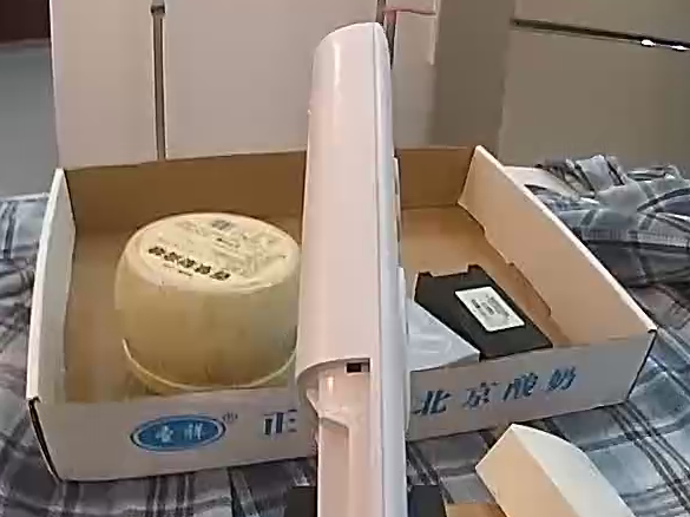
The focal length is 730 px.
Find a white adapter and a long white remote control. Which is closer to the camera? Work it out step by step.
White adapter: pixel (565, 503), depth: about 20.2 cm
Long white remote control: pixel (353, 255), depth: about 11.4 cm
Depths: 11.4 < 20.2
Answer: long white remote control
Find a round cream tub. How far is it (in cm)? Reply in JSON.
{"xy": [208, 302], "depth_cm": 23.7}
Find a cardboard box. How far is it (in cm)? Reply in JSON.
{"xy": [247, 438], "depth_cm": 24.5}
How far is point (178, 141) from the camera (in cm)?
170.5
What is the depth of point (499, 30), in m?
1.318
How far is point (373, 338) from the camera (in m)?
0.107
